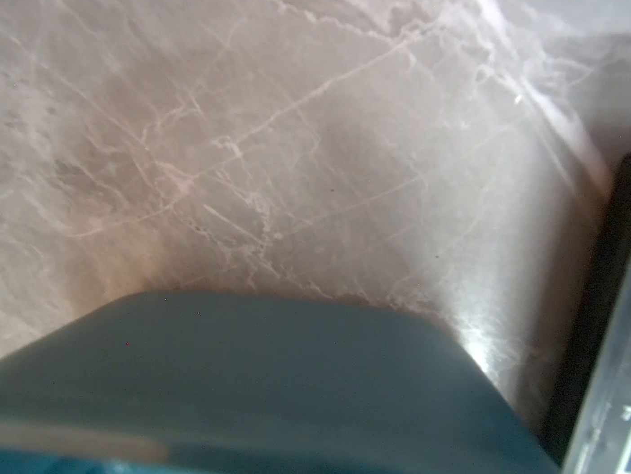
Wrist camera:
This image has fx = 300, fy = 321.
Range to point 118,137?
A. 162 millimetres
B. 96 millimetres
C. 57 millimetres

B

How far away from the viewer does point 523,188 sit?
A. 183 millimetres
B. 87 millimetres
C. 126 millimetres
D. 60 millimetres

B

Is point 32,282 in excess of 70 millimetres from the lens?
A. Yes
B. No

A

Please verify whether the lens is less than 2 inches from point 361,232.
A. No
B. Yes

A

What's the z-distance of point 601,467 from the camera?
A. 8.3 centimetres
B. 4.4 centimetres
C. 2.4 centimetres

A

